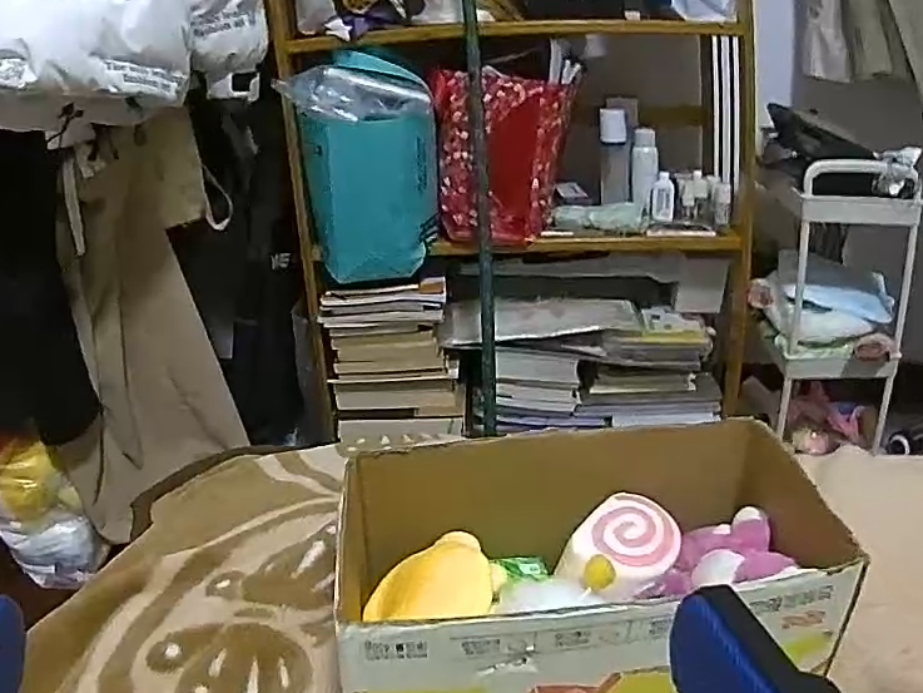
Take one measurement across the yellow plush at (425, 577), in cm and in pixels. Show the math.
Real size ≈ 6.0 cm
Edge pixels: (380, 582), (496, 571)
Size in the image = sqrt((496 - 380)^2 + (582 - 571)^2) = 117 px
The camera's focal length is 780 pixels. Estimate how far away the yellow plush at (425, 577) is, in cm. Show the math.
Depth = focal length * real size / size in the image = 780 * 6.0 / 117 = 40.0 cm
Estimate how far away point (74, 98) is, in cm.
79.5
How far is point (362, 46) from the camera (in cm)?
104.6
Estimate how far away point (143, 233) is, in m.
1.088
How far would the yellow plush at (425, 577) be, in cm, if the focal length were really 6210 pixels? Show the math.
Depth = focal length * real size / size in the image = 6210 * 6.0 / 117 = 318.5 cm
